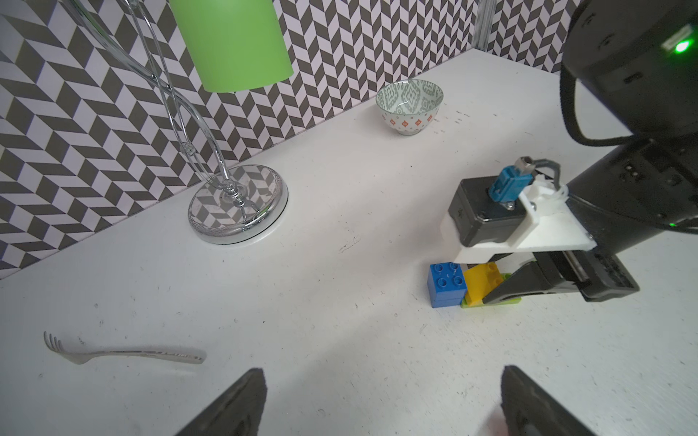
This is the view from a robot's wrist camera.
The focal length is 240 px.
**Question:** Say how far the tool tip is from the blue brick seen at (x=447, y=282). Roughly is fine.
**Answer:** 7 inches

**Question:** How far left/right must the TCP travel to sit in line with the metal fork seen at (x=78, y=358)? Roughly is fine.
**Answer:** 12 inches to the left

**Question:** How far forward must the end effector still travel before its fingertips draw level with the metal fork seen at (x=78, y=358)? Roughly is fine.
**Answer:** 5 inches

